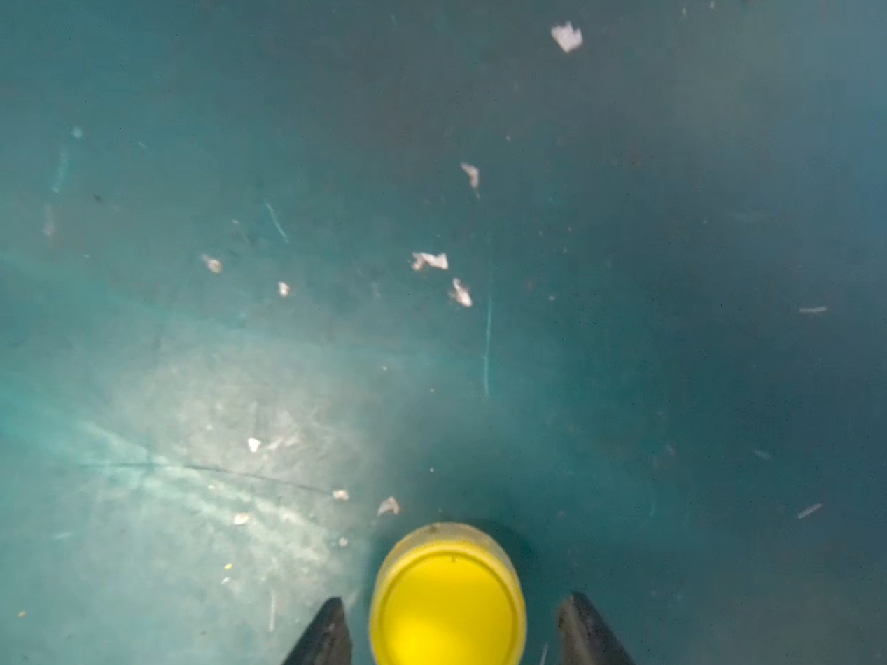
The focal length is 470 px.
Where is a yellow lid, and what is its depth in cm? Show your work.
Location: (446, 618)
Edge pixels: (369, 618), (526, 618)
Apparent span = 526 - 369 = 157 px
Actual span ≈ 3.2 cm
Depth = focal length × actual span / apparent span = 470 × 3.2 / 157 = 9.6 cm
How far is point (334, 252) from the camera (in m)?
0.111
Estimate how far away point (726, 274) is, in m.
0.112
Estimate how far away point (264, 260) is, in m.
0.110
